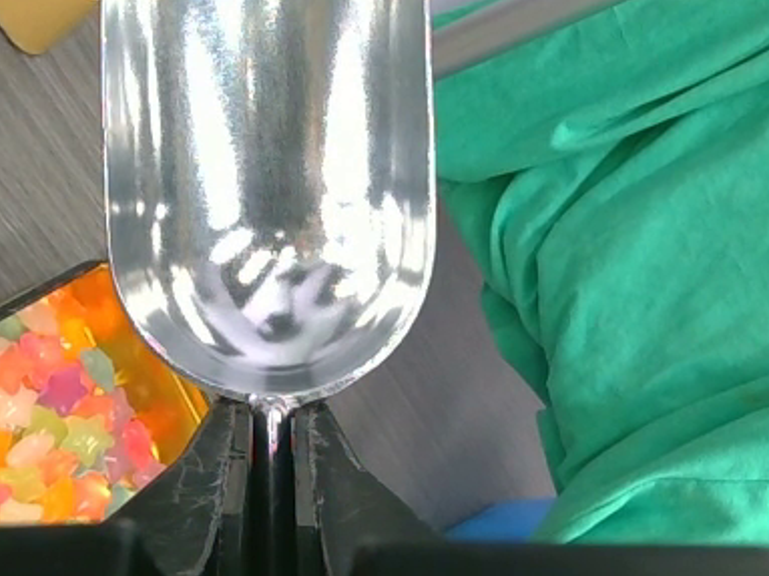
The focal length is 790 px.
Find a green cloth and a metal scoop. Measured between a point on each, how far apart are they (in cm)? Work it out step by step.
Green cloth: at (687, 175), depth: about 36.0 cm
Metal scoop: at (270, 71), depth: about 13.9 cm
Difference across the image: about 18.8 cm
Depth difference = 36.0 - 13.9 = 22.1 cm
Distance = sqrt(difference across the image^2 + depth difference^2) = sqrt(18.8^2 + 22.1^2) = 29.0 cm
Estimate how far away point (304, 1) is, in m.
0.136
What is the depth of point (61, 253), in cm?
34.5
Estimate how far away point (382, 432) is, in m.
0.496
